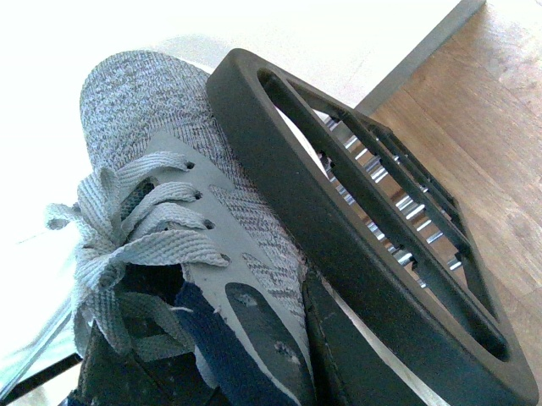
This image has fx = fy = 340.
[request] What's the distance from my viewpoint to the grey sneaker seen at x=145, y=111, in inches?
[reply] 4.9
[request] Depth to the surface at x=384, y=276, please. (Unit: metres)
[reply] 0.100
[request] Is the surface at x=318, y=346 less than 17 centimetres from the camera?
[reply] yes
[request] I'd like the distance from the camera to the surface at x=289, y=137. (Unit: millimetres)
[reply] 113
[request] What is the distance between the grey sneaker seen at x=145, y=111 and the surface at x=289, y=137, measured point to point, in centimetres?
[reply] 5.5
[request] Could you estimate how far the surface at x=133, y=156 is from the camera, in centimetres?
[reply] 11.1
